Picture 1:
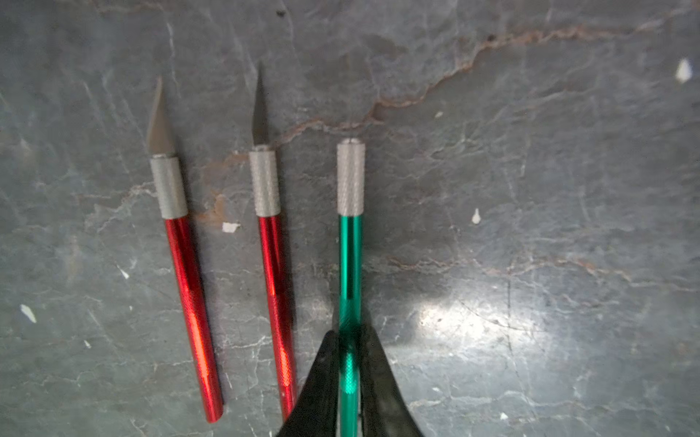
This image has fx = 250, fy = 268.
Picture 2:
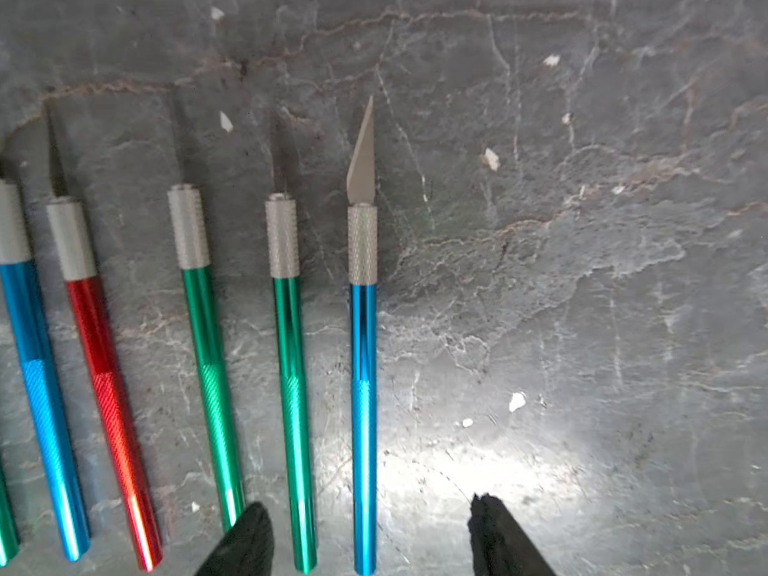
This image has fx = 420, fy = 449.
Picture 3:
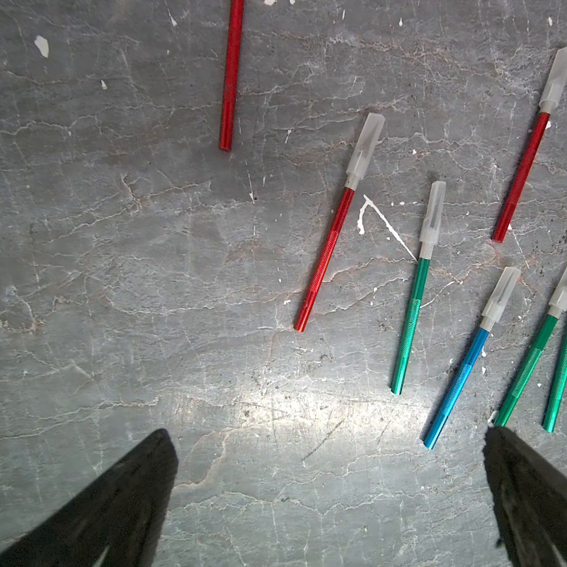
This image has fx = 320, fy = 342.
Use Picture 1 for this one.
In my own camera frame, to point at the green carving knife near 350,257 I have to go up.
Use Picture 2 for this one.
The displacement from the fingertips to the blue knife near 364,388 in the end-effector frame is 2 mm left, 9 mm up and 36 mm forward.
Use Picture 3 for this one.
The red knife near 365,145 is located 171 mm from the end effector's fingertips.
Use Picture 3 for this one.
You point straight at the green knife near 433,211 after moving 70 mm right and 23 mm up.
